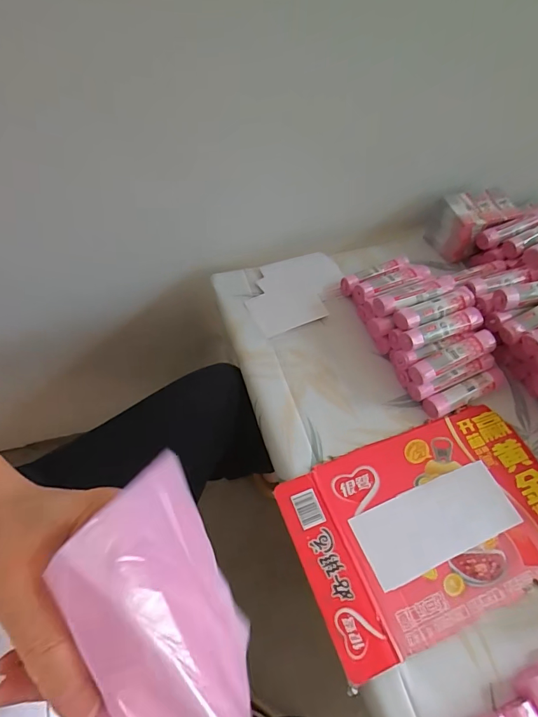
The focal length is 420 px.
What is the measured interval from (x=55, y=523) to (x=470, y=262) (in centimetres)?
66.1

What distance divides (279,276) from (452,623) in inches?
18.81

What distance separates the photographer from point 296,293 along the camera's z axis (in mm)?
623

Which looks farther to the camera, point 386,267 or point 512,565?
point 386,267

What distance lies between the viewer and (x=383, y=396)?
55.3cm

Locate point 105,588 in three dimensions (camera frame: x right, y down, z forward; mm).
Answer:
(-63, 89, 162)

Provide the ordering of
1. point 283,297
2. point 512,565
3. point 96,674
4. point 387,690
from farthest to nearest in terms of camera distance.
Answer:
point 283,297 → point 512,565 → point 387,690 → point 96,674

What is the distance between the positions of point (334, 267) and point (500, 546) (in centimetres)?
41.9

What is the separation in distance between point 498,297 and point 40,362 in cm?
68.8

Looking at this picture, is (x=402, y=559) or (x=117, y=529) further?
(x=402, y=559)

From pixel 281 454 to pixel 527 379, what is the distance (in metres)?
0.35

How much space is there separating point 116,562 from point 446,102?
2.217 feet

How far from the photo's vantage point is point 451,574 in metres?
0.44

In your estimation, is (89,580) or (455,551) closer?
(89,580)

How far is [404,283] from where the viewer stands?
0.59 metres

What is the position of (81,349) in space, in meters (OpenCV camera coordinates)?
(-0.315, -0.014, 0.703)

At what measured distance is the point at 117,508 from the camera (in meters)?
0.18

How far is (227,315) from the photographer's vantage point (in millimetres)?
615

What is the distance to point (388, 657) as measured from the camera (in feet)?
1.30

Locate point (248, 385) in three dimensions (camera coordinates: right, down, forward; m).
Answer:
(-0.027, 0.036, 0.549)

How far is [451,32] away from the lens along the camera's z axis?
1.526 ft

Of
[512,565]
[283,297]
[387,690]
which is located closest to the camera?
[387,690]

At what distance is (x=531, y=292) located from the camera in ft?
1.78
